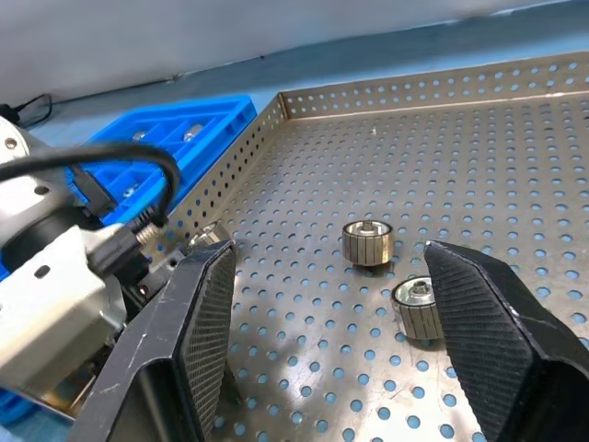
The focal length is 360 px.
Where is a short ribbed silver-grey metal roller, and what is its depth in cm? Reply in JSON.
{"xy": [369, 241], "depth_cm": 24.2}
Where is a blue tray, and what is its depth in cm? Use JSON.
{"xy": [170, 124], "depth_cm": 50.2}
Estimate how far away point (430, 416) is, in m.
0.175
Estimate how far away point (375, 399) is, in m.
0.189
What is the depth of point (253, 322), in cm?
24.9
